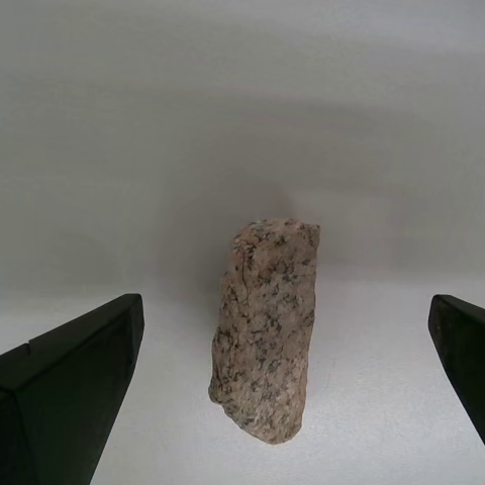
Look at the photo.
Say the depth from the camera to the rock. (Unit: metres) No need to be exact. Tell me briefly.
The rock appears at a camera distance of 0.10 metres.

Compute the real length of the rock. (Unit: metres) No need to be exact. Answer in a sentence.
The actual length of the rock is close to 0.06 metres.

